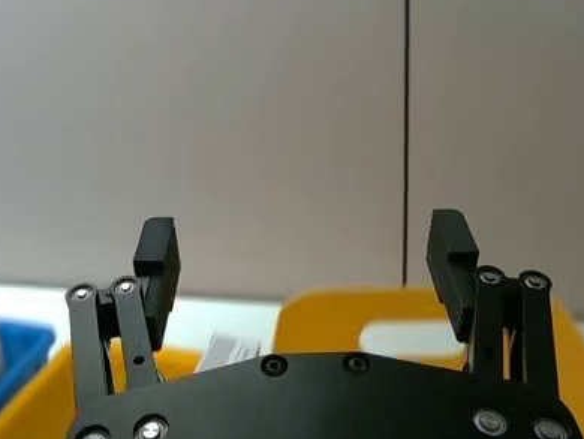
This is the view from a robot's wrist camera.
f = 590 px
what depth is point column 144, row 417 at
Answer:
About 113 mm from the camera.
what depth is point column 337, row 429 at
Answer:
About 108 mm from the camera.
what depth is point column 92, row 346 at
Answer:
About 146 mm from the camera.
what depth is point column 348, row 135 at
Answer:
About 525 mm from the camera.
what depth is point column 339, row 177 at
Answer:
About 547 mm from the camera.
